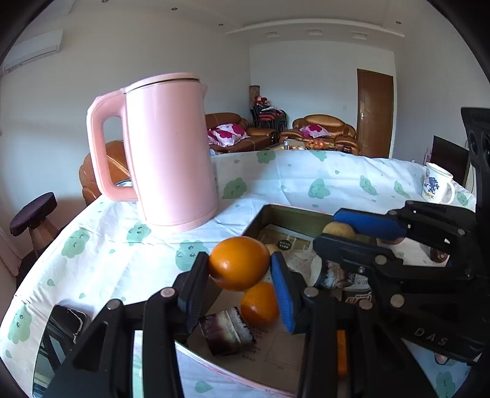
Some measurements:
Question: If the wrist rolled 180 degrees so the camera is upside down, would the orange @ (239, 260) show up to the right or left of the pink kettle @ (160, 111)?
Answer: Left.

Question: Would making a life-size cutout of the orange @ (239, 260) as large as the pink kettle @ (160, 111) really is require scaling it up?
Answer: Yes.

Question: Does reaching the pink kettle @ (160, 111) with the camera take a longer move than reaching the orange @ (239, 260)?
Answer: Yes.

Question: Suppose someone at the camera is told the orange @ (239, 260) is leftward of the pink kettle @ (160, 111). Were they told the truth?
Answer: No.

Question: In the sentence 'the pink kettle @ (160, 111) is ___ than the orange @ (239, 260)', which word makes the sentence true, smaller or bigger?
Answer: Bigger.

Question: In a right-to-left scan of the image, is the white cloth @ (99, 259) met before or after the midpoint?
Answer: After.

